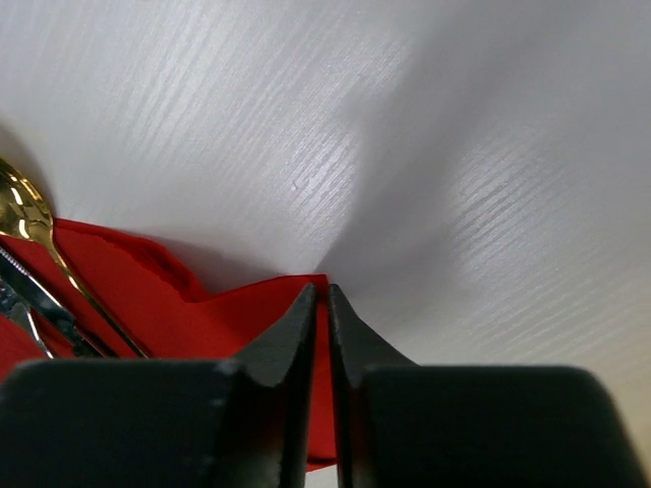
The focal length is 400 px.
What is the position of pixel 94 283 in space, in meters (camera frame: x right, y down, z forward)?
(-0.103, 0.017, 0.174)

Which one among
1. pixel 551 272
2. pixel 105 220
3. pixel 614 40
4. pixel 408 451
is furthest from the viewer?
pixel 105 220

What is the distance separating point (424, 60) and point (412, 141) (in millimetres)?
23

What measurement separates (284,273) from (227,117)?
0.059 meters

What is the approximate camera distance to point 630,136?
4.20 inches

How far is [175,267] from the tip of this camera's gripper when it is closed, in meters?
0.060

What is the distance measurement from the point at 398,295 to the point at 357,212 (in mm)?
34

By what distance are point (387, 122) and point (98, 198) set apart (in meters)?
0.115

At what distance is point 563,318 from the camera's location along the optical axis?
0.440 ft

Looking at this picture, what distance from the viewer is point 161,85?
0.129 m

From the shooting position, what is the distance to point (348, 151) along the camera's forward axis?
12.5 cm

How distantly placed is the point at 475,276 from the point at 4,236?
0.193 metres

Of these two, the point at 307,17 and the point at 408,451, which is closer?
the point at 408,451

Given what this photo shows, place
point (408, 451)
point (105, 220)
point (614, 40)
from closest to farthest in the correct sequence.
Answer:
1. point (408, 451)
2. point (614, 40)
3. point (105, 220)

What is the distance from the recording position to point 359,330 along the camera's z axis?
0.321 ft

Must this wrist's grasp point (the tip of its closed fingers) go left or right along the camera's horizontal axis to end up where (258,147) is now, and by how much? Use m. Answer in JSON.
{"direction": "left", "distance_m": 0.020}

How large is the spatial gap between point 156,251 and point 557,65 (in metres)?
0.149

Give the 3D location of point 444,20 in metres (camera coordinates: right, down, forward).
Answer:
(0.031, -0.059, 0.105)

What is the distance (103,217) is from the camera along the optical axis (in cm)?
15.8

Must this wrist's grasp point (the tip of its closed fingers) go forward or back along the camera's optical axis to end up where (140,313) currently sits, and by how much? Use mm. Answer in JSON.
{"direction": "forward", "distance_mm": 26}

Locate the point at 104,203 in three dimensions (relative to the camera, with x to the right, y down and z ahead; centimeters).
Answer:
(-8.8, -1.6, 15.5)

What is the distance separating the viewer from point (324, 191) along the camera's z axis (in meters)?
0.133

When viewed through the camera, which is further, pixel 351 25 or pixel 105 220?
pixel 105 220

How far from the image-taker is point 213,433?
3.6 cm

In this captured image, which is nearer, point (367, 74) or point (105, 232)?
point (367, 74)

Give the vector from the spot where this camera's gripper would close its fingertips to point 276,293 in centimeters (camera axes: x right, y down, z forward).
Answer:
(-1.7, 0.1, 0.3)

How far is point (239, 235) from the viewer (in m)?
0.148
